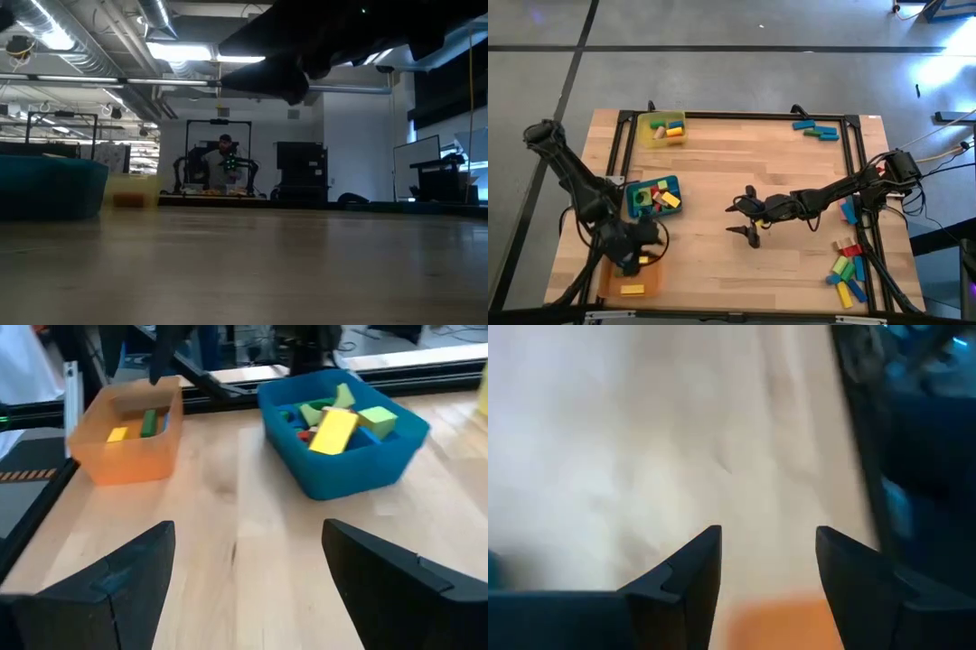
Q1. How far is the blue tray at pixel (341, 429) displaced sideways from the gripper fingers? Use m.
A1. 0.110 meters right

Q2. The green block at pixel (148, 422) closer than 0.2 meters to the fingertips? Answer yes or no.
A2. no

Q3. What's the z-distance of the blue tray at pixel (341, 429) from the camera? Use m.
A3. approximately 0.287 meters

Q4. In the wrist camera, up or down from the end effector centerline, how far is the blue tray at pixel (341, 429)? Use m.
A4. 0.008 meters up

